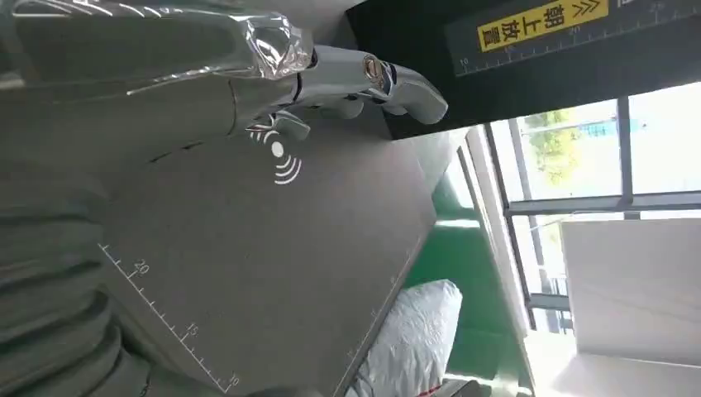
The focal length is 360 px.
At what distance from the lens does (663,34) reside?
0.26 m

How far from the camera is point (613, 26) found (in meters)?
0.27

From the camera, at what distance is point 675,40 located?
26.2cm

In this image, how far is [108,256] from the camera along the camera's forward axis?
0.573 ft

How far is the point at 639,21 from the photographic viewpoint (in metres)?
0.26

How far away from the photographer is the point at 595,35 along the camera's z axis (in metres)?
0.28
